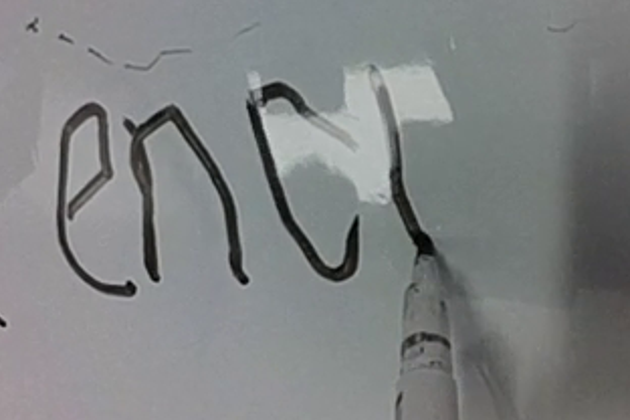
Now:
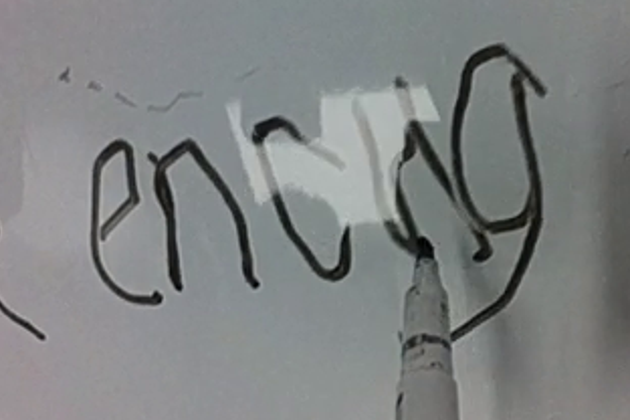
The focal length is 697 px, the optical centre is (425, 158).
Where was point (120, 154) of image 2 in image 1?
[92, 120]
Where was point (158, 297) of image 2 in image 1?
[132, 288]
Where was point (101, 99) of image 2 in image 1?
[73, 55]
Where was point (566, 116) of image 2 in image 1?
[628, 98]
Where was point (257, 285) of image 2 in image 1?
[246, 280]
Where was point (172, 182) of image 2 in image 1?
[151, 155]
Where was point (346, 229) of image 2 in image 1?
[354, 222]
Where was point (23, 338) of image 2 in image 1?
out of view
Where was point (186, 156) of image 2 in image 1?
[168, 125]
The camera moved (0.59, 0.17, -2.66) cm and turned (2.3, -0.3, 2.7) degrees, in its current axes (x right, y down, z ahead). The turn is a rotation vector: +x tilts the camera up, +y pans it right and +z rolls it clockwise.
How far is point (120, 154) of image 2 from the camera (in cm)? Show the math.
Match in image 1: (92, 120)
Lens distortion: too large to triangulate
Depth ≈ 17.1 cm
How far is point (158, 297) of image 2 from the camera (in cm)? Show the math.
Match in image 1: (132, 288)
Lens distortion: too large to triangulate
Depth ≈ 17.8 cm
